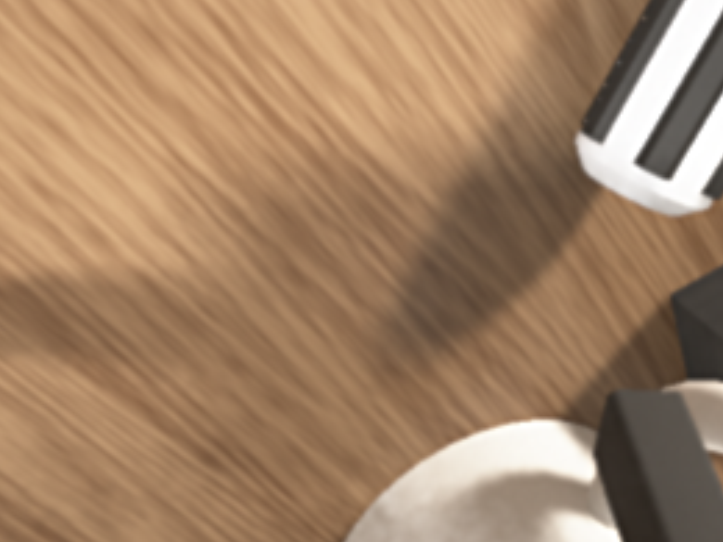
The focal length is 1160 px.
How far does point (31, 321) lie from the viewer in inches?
6.39

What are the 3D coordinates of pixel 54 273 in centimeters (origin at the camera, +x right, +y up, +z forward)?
(-4.3, 0.0, 16.0)

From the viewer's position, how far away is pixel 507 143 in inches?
7.10

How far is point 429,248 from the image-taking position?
0.185 m

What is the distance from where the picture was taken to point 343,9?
0.158 m

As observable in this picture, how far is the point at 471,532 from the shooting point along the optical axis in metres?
0.193

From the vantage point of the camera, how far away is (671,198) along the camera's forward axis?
0.554ft

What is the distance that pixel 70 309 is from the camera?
0.164 meters

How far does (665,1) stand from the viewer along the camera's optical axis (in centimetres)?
16.5

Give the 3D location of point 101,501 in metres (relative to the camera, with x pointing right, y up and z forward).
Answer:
(-0.042, -0.037, 0.184)

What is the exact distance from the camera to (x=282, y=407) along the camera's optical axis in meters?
0.189

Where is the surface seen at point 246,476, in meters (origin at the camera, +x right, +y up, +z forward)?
(-0.019, -0.034, 0.193)
